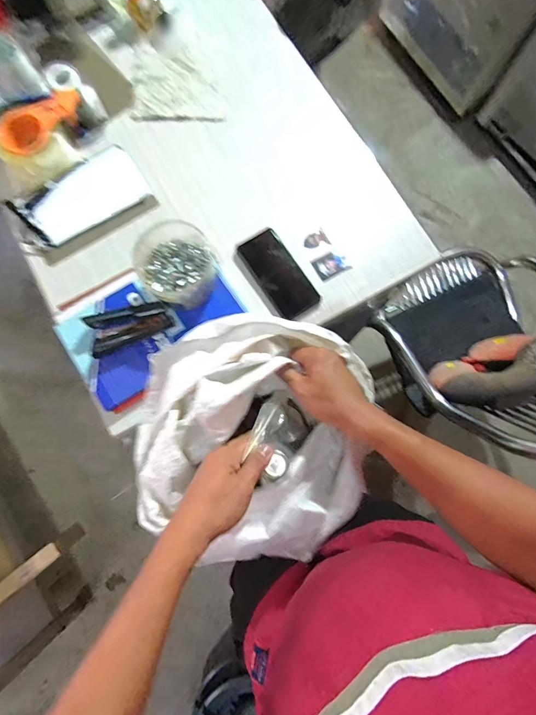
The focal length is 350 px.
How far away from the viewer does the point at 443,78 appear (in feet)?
5.358

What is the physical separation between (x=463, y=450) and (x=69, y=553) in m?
1.569

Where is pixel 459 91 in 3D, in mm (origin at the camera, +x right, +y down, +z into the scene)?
(872, -1208, 1629)

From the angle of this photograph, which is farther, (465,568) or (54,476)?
(54,476)

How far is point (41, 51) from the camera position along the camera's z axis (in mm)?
751

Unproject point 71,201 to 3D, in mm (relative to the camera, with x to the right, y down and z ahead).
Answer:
(-359, -286, 655)

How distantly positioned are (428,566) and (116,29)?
1.081 m

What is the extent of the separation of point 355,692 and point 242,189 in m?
0.706

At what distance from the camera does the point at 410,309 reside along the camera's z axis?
1.154 metres

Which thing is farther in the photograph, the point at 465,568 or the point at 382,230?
the point at 382,230

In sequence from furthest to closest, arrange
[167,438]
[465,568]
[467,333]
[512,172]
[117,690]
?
[512,172]
[467,333]
[167,438]
[465,568]
[117,690]

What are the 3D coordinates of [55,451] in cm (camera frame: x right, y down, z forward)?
(-88.5, 39.0, 147.1)

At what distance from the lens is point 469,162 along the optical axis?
1642 millimetres

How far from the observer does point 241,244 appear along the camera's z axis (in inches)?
24.81

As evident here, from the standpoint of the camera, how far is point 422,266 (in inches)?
26.03

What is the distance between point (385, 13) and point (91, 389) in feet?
7.239

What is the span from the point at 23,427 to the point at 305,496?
148.0 centimetres

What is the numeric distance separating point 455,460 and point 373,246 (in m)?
0.416

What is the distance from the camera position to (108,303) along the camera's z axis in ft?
1.949

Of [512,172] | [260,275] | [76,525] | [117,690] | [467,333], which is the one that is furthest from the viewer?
[512,172]

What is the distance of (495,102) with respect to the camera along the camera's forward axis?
1.565 m

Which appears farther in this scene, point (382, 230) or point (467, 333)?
point (467, 333)

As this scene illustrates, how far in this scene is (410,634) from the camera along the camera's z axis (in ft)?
0.864
